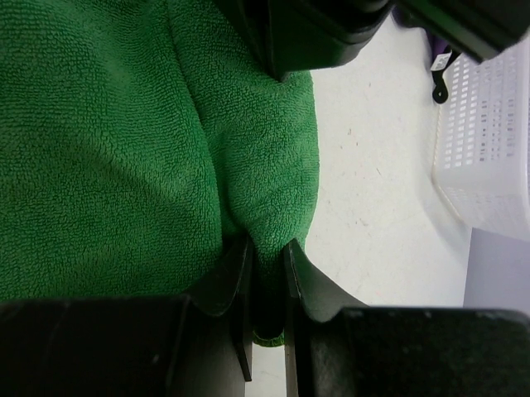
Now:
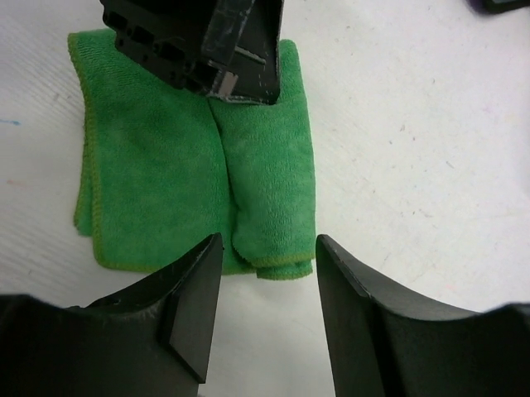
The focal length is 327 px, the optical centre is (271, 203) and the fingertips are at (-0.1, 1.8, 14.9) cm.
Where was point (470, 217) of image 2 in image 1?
[389, 222]
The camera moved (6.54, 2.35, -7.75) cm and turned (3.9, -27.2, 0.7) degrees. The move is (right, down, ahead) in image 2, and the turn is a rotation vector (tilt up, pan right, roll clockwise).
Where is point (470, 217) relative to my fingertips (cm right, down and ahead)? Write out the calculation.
Same point in image 1: (389, 222)
Lens distortion: small
Without the rotation = (389, 222) rotated by (-3.9, 27.2, -0.7) degrees = (625, 253)
Parallax in x = 625 - 470 = 155 px
Pixels from centre = 625 - 271 = 354 px
Depth = (focal length * move right - pixels from centre * move ahead) / parallax = (327 * 6.54 - 354 * (-7.75)) / 155 = (2138.58 - (-2743.5)) / 155 = 4882.08 / 155 = 31.5 cm
Right of the camera: about 19.4 cm
Down from the camera: about 1.3 cm
Offset = (right, down, depth) - fingertips = (19.4, 1.3, 31.5) - (-0.1, 1.8, 14.9) = (19.5, -0.5, 16.6) cm
Would the fingertips close on that exact spot? no
